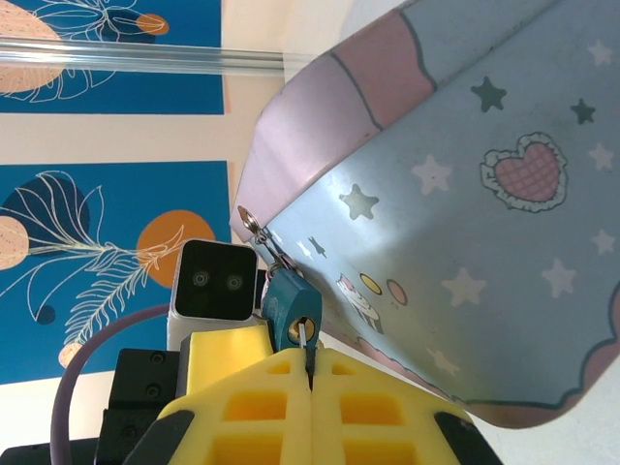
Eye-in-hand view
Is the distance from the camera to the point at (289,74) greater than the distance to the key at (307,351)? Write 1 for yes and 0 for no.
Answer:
1
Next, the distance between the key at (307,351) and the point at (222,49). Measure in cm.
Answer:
88.9 cm
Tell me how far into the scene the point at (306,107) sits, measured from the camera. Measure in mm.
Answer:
73 mm
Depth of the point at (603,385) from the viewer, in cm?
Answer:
15.7 cm
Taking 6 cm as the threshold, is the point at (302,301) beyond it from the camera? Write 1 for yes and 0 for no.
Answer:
1
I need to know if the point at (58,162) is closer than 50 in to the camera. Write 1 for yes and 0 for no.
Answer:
1
